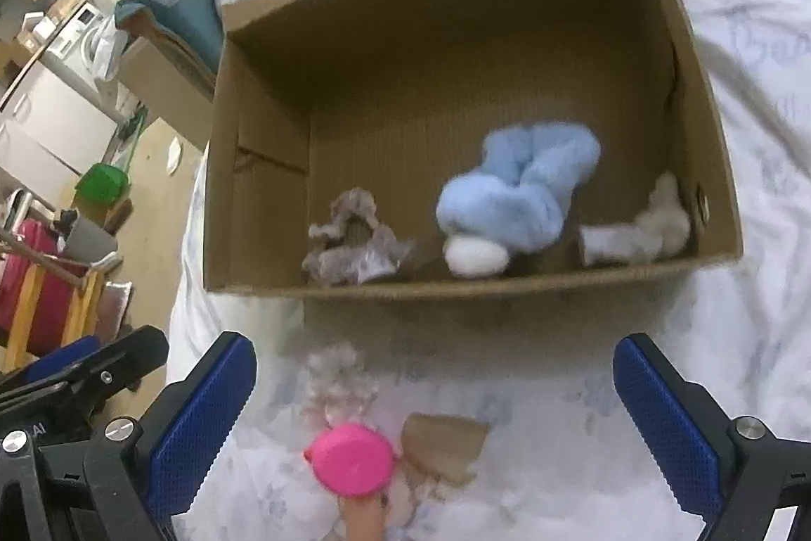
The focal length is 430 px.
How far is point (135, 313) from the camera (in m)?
1.224
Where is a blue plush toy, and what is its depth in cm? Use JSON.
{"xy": [505, 207], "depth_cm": 21.3}
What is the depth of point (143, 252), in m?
1.384
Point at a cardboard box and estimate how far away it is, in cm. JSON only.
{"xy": [377, 81], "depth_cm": 33.3}
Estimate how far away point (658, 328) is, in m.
0.213
